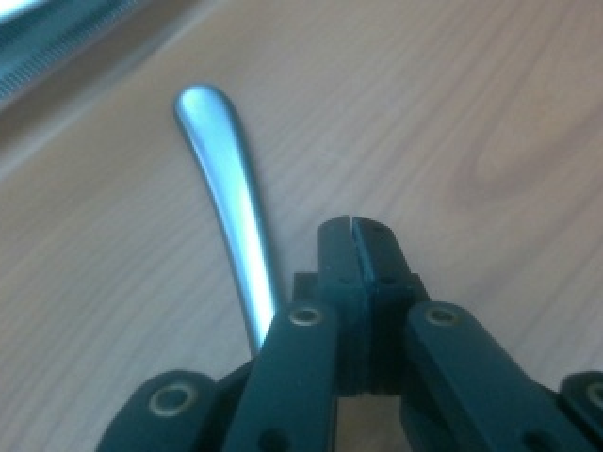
Operator: Camera-to-metal cutlery handle at 227,179 range? I need it in m. Leave out the unit.
Robot: 0.12
Operator: How far away from the viewer does the spot at 289,223 sit? I need it in m. Leave out the unit.
Robot: 0.12
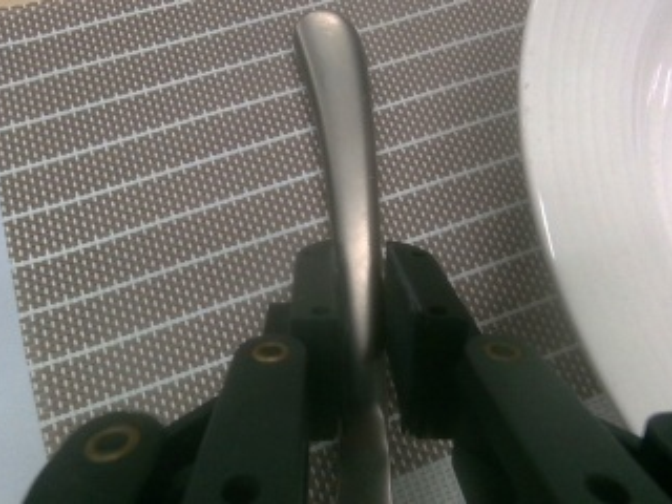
Operator: Camera-to-striped placemat at 164,190 range? I need it in m. Leave out the unit.
Robot: 0.11
Operator: How far away from the viewer does the grey metal utensil handle at 345,135 sit? I need it in m. Leave out the unit.
Robot: 0.11
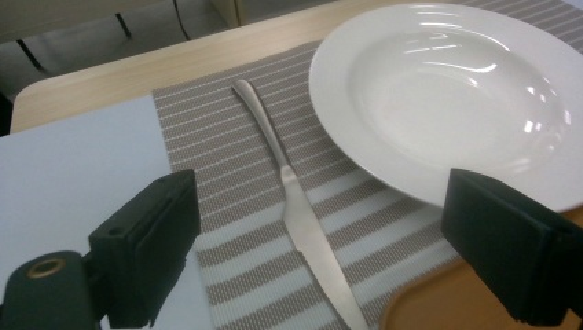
Operator: Camera-to-spot at 114,112 range? I need it in m. Leave out the unit.
Robot: 0.25
Operator: How far away from the viewer does the striped placemat at 227,165 sit? I need it in m. Leave out the unit.
Robot: 0.22
